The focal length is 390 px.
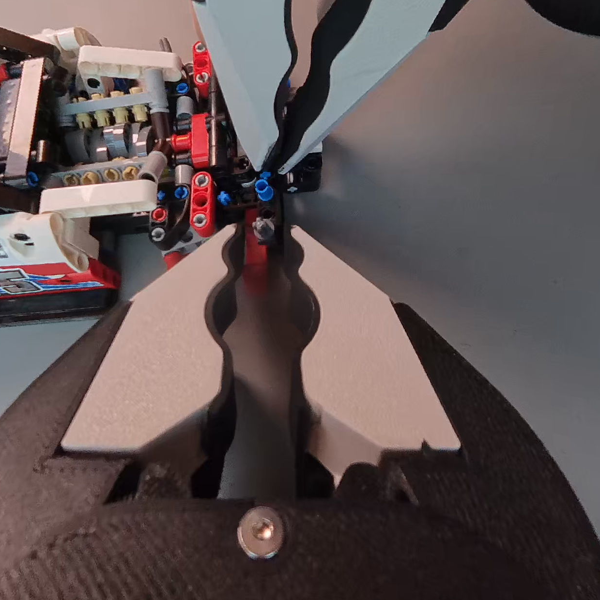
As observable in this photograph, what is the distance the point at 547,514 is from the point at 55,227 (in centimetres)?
14.1

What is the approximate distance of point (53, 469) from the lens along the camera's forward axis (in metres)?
0.06

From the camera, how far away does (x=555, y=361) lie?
146mm

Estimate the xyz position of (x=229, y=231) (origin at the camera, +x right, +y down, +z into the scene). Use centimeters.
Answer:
(-2.3, -2.2, 12.1)

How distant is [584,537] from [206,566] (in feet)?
0.17

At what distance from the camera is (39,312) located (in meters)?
0.15

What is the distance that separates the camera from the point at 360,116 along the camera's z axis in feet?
0.56

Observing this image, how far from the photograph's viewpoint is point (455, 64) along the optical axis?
0.17m

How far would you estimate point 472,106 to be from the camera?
0.555ft

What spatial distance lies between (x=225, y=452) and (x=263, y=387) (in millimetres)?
26

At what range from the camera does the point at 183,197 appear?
141 millimetres

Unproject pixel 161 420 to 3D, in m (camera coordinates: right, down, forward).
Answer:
(-0.025, 0.021, 0.068)

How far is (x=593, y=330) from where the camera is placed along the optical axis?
147 mm
